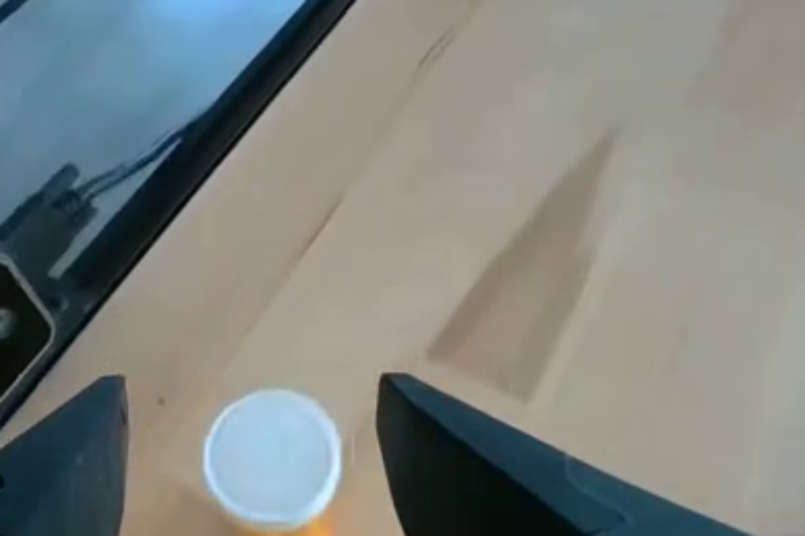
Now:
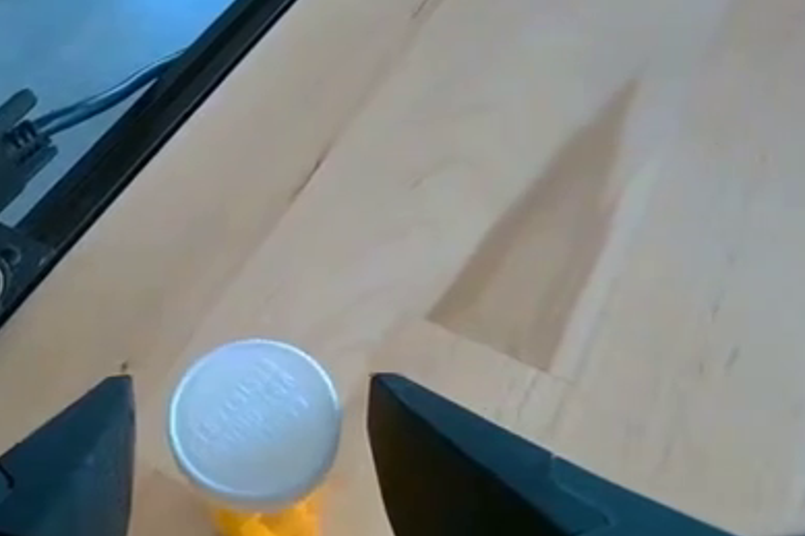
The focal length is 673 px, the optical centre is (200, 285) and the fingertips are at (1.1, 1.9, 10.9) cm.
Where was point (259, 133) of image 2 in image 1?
[276, 187]
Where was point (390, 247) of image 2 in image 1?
[392, 292]
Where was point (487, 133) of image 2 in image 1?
[480, 184]
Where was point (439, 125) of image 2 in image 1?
[437, 177]
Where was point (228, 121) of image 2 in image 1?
[249, 175]
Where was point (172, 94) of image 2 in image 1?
[199, 148]
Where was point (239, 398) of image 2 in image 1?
[260, 438]
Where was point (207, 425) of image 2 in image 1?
[235, 458]
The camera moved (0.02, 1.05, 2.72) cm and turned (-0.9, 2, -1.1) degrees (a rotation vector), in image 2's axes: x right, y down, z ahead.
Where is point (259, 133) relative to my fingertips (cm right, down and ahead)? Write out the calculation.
Match in image 1: (276, 187)
Lens distortion: small
Corrected for the turn = (276, 187) rotated by (0.9, -2, 1.1) degrees = (254, 178)
Disparity in y = 178 - 133 = 45 px
Pixels from centre = 178 - 285 = -107 px
Depth = (focal length · move down - pixels from centre · move ahead) / disparity = (673 · 1.05 - (-107) · 2.72) / 45 = (706.65 - (-291.04)) / 45 = 997.69 / 45 = 22.2 cm
Right of the camera = (x - centre x) · depth / focal length = (259 - 200) · 22.2 / 673 = 1.9 cm
Down from the camera = (y - centre y) · depth / focal length = (133 - 285) · 22.2 / 673 = -5.0 cm
From the fingertips = (right, down, depth) - fingertips = (1.9, -5.0, 22.2) - (1.1, 1.9, 10.9) = (0.8, -6.9, 11.3) cm
Between the fingers? no
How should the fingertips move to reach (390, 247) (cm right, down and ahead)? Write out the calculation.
Match in image 1: (392, 292)
Lens distortion: small
Corrected for the turn = (392, 292) rotated by (0.9, -2, 1.1) degrees = (367, 285)
Disparity in y = 285 - 247 = 38 px
Pixels from centre = 285 - 285 = 0 px
Depth = (focal length · move down - pixels from centre · move ahead) / disparity = (673 · 1.05 - 0 · 2.72) / 38 = (706.65 - 0) / 38 = 706.65 / 38 = 18.6 cm
Right of the camera = (x - centre x) · depth / focal length = (390 - 200) · 18.6 / 673 = 5.3 cm
Down from the camera = (y - centre y) · depth / focal length = (247 - 285) · 18.6 / 673 = -1.1 cm
From the fingertips = (right, down, depth) - fingertips = (5.3, -1.1, 18.6) - (1.1, 1.9, 10.9) = (4.2, -3.0, 7.7) cm
Between the fingers? no
